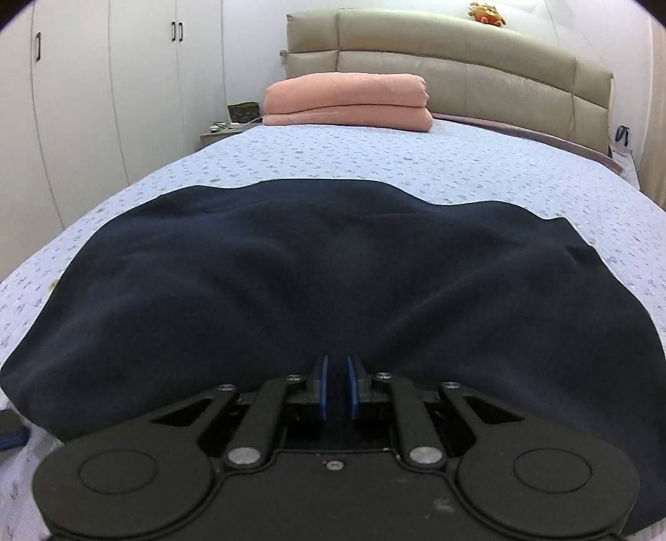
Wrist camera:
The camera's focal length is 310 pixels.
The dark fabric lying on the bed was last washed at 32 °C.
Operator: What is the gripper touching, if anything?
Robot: Dark navy fabric, it appears
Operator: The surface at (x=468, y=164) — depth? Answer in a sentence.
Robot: Along the camera's viewing axis, the surface at (x=468, y=164) is 0.624 meters out.
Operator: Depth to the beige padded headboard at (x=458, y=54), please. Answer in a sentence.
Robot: From the lens, the beige padded headboard at (x=458, y=54) is about 1.201 meters away.
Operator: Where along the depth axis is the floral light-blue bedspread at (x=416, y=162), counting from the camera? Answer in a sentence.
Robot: Looking through the camera, the floral light-blue bedspread at (x=416, y=162) is about 0.587 meters away.
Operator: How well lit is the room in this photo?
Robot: The room is brightly and fairly evenly lit.
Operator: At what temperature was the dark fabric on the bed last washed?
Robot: The dark fabric was last washed at 32 °C.
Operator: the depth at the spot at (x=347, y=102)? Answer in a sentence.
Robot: The spot at (x=347, y=102) lies at roughly 0.967 meters from the camera.
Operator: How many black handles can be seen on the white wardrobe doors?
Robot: There are three black handles on the wardrobe doors.
